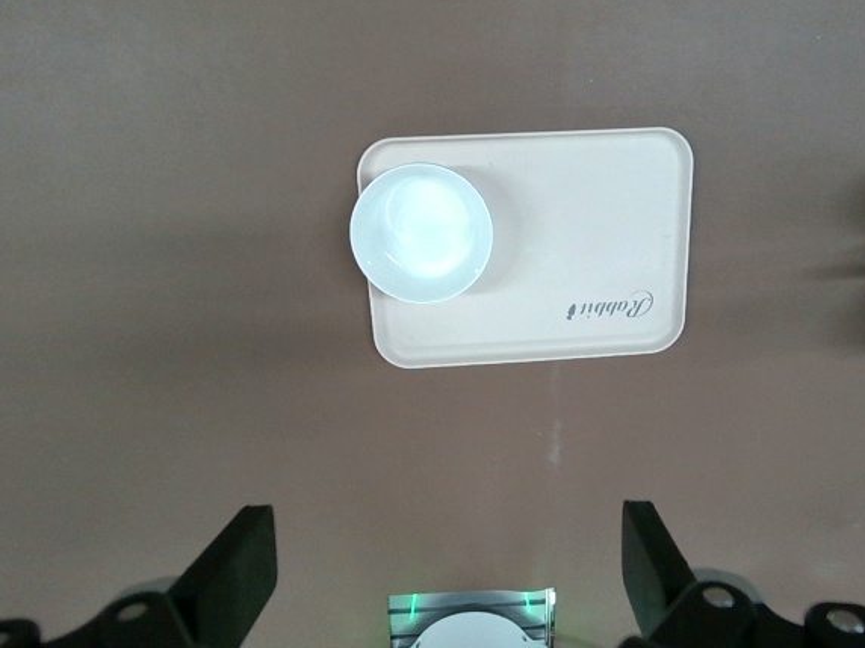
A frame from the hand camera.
[INFO] shift to point the fingers at the white bowl seen at (421, 231): left 0.051 m / up 0.084 m
[INFO] the tray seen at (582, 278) lateral displacement relative to the gripper: right 0.101 m
[INFO] jaw tips to the white bowl seen at (421, 231) forward along the tool axis: 0.374 m
[INFO] remaining TCP advance to the tray: 0.411 m
[INFO] gripper-frame vertical shift to the tray: up 0.039 m
